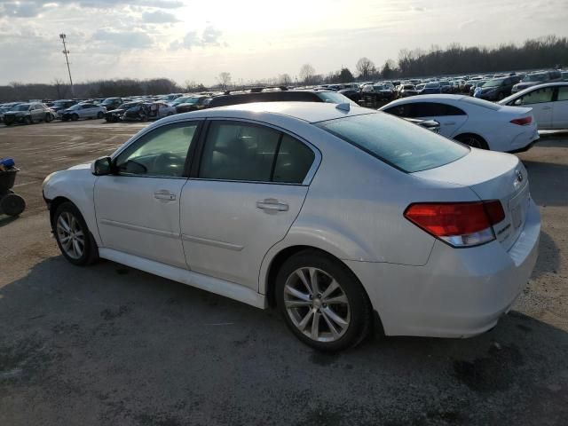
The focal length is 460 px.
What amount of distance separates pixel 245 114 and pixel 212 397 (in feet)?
6.53

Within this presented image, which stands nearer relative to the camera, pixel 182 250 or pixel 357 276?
pixel 357 276

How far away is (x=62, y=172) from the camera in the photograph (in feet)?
16.4

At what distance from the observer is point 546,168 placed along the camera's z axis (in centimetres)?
884

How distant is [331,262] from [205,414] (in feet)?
3.82

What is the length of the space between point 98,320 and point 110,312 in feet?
0.46

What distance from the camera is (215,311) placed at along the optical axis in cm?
387

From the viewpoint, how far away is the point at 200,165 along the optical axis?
11.9ft

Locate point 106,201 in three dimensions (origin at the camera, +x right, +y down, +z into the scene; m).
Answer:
(-1.67, -0.10, 4.34)

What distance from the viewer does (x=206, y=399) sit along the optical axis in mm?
2783

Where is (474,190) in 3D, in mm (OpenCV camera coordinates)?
(1078, -128, 2609)

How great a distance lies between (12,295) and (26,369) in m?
1.46

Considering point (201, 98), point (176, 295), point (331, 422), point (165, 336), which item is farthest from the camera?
point (201, 98)

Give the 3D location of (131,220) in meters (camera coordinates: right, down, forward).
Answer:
(-1.36, 0.07, 4.11)

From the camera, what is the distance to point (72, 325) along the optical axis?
12.4 ft

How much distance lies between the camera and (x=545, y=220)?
5586mm

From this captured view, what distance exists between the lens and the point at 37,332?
3.70m

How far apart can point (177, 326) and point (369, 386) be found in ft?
5.37

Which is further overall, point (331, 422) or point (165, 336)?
point (165, 336)

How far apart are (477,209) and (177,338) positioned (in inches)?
91.2

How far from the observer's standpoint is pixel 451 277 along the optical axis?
2518 millimetres

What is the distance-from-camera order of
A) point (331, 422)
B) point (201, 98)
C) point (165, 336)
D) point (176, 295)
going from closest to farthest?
point (331, 422), point (165, 336), point (176, 295), point (201, 98)
